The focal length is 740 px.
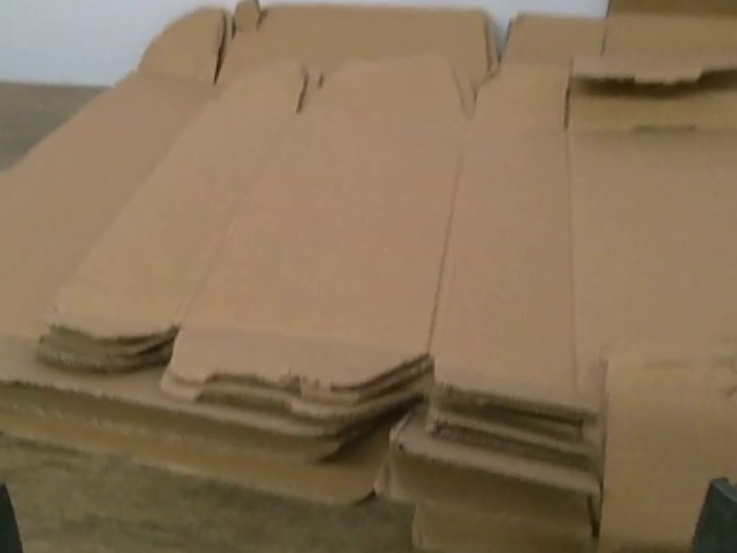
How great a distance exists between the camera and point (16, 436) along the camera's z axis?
249 millimetres

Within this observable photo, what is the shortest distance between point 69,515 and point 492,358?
143 mm

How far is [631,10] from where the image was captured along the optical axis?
438mm

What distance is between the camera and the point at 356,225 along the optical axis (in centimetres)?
30.8

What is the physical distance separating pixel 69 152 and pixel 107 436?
0.227m

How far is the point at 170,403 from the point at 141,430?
15 millimetres

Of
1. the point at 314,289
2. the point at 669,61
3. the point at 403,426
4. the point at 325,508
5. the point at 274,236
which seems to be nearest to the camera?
the point at 403,426

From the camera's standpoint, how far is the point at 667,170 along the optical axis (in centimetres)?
33.7

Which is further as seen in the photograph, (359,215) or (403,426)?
(359,215)

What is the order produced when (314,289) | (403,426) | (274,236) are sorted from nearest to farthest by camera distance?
1. (403,426)
2. (314,289)
3. (274,236)

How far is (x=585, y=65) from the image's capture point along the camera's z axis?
377mm

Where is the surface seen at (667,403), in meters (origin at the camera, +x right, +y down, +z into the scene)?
(0.074, 0.032, 0.187)

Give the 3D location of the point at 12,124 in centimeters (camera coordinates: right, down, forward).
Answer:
(-22.5, -9.6, 45.5)

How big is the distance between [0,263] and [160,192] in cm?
7.7

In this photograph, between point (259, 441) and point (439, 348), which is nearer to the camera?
point (259, 441)

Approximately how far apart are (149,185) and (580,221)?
18.8cm

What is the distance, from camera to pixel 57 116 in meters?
0.464

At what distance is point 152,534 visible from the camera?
8.61 inches

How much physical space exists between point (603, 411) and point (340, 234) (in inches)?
5.50

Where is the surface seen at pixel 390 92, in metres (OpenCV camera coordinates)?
(0.011, -0.098, 0.393)

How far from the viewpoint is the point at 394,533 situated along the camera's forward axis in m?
0.218

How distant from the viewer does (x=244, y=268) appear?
11.29 inches
